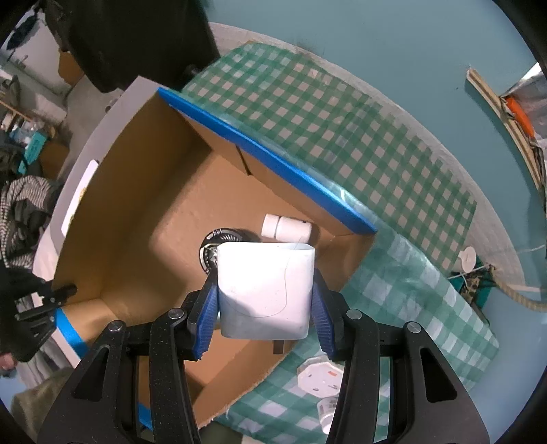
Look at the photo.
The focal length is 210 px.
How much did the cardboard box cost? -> Can't tell from the photo.
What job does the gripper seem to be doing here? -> It seems to be moving a white object into or out of a cardboard box.
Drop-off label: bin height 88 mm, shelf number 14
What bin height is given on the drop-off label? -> The label gives a bin height of 88 mm.
depth from camera for the white rounded square plastic block at pixel (265, 290) -> 10.1 cm
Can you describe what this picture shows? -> A black gripper holds a white rounded square object over an open cardboard box with a few items inside, set on a green and white checked cloth.
